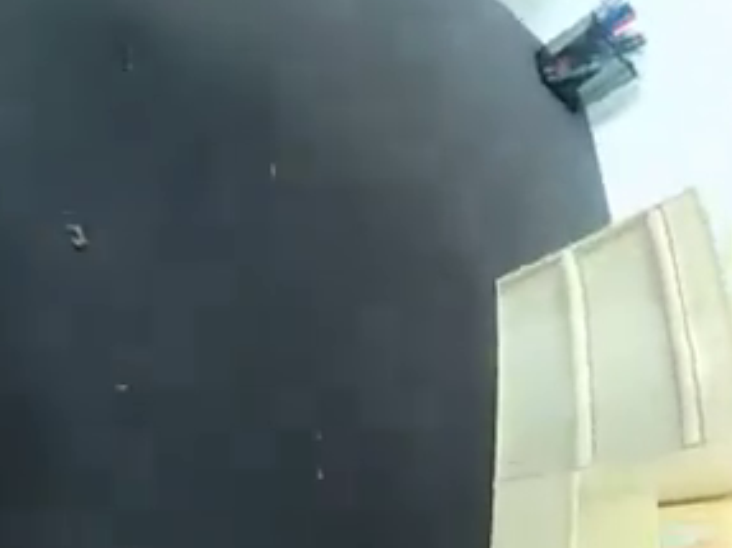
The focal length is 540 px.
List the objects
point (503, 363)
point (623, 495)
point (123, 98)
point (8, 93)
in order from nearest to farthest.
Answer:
1. point (8, 93)
2. point (123, 98)
3. point (623, 495)
4. point (503, 363)

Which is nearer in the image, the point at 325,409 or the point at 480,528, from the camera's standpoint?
the point at 325,409

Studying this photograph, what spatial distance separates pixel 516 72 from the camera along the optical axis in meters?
0.538

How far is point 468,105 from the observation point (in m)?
0.424

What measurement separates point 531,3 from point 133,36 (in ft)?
2.740

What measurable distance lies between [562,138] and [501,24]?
16.6cm

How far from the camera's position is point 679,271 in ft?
0.770

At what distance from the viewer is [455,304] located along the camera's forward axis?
31.0 centimetres

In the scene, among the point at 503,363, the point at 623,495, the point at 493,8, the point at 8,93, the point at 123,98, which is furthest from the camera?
the point at 493,8

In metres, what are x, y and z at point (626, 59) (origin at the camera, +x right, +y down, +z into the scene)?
(0.302, -0.260, 0.548)

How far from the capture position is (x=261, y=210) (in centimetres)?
24.6

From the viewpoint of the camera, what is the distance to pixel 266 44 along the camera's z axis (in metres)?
0.297

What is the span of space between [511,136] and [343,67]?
0.187 meters

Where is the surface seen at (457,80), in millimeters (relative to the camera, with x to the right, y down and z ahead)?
(77, -166, 433)

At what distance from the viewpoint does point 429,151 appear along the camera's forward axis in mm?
357

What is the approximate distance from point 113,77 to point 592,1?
76.3 cm

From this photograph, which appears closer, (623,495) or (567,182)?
(623,495)

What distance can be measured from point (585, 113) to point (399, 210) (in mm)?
458

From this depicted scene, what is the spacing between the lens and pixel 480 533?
253 mm

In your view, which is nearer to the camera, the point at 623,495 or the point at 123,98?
the point at 123,98

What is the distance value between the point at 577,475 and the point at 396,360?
4.21 inches

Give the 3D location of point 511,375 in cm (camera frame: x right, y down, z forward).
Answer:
(8.4, 5.8, 30.0)

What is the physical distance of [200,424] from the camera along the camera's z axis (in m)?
0.187
